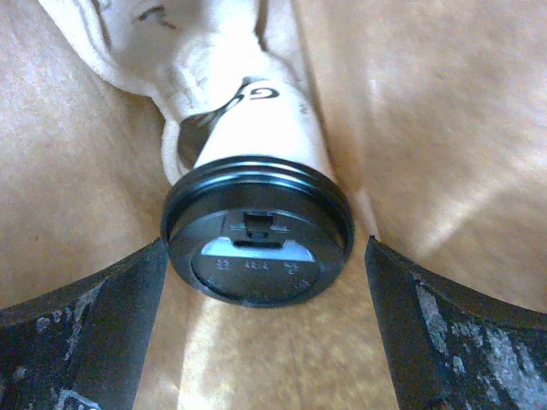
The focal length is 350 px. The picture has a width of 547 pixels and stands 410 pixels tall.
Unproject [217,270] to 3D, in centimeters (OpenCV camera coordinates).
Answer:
(-2.3, 2.7, 14.7)

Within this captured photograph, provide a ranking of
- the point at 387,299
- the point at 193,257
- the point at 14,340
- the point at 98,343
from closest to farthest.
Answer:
the point at 14,340 < the point at 98,343 < the point at 387,299 < the point at 193,257

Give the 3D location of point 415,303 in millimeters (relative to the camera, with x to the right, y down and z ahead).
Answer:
(39, 27, 95)

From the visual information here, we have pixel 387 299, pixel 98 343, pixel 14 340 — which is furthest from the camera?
pixel 387 299

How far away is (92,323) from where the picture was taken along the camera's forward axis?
0.299ft

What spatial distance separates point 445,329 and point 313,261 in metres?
0.068

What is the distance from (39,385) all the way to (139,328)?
0.050 meters

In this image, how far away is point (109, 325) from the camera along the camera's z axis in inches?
3.95

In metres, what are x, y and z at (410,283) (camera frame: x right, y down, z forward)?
(0.039, 0.022, 0.099)

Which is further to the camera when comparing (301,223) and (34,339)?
(301,223)

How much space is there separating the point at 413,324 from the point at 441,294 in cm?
1.6

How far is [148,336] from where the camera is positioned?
0.129 meters

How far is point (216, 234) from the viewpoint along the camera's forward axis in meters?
0.131

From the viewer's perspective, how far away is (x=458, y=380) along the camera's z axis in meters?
0.073

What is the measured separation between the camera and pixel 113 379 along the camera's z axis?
0.102 meters

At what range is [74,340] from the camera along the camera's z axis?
0.275 ft

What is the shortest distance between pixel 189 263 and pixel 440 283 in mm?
93

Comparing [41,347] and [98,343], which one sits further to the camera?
[98,343]

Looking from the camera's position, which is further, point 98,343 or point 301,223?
point 301,223

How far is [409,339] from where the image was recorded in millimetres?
100

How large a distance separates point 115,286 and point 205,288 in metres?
0.053

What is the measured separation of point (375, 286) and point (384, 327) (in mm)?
16

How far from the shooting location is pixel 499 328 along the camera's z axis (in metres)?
0.059
